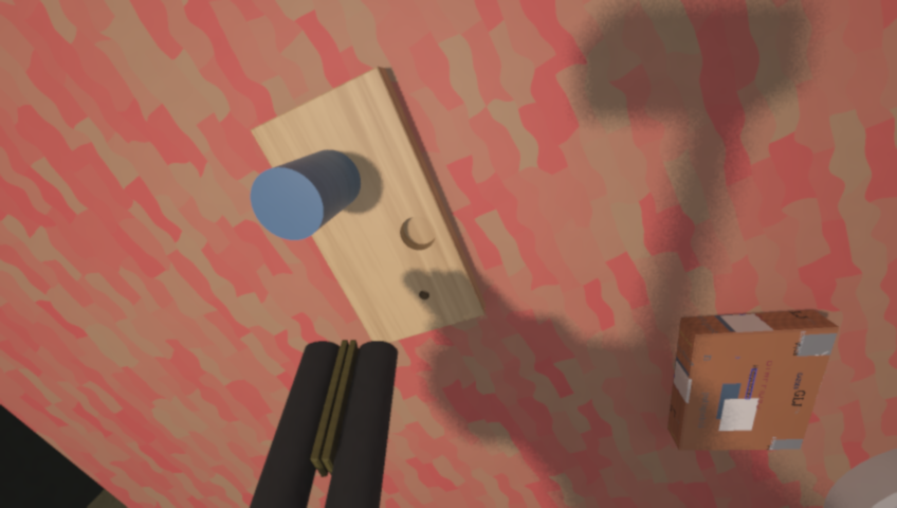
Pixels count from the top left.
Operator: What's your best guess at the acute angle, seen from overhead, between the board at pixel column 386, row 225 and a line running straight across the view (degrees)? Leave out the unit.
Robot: 67
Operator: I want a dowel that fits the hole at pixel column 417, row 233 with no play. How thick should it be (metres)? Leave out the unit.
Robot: 0.016
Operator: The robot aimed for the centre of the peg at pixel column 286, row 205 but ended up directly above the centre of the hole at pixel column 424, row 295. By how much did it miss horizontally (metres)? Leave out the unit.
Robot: 0.065
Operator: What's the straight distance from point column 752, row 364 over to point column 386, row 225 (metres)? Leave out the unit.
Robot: 0.174
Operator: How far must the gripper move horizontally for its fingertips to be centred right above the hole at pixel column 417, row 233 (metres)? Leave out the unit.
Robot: 0.018
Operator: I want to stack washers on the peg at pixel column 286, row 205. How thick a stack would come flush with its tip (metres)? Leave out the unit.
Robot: 0.038
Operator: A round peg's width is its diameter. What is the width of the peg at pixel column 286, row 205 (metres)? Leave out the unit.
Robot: 0.024
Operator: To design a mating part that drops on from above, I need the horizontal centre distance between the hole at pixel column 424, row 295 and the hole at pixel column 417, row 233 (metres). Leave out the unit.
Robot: 0.030
